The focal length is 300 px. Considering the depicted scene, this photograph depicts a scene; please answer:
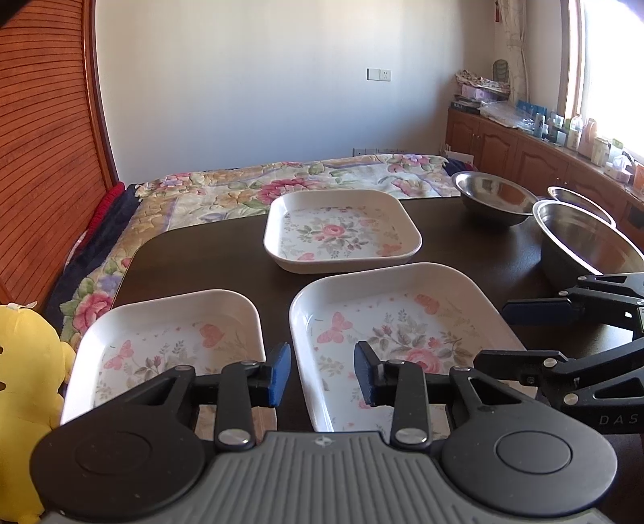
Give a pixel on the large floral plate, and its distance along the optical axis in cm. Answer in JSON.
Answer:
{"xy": [399, 327], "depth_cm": 21.7}

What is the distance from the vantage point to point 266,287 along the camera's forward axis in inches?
10.12

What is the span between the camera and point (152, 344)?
0.659 ft

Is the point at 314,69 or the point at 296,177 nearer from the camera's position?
the point at 296,177

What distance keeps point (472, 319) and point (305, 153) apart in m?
2.01

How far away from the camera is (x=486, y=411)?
0.07 meters

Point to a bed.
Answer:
(282, 186)

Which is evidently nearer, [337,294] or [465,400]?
[465,400]

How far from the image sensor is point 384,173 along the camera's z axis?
121.8 cm

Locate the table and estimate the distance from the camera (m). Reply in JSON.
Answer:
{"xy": [209, 262], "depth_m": 0.286}

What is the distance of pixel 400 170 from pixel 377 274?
1.15 metres

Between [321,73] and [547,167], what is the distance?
59.02 inches

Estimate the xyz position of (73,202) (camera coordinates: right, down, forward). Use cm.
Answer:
(-79.2, -24.7, 67.5)

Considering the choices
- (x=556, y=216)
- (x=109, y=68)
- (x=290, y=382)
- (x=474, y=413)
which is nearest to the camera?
(x=474, y=413)

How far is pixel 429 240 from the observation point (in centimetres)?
31.3

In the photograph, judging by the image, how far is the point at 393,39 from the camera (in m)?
1.53

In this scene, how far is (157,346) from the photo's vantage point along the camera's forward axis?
0.654ft

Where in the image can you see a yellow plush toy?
(24,383)

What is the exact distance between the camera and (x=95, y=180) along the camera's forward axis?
0.81 m

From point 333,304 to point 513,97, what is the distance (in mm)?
2243

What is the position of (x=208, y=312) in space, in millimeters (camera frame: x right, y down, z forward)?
(-90, 25, 220)
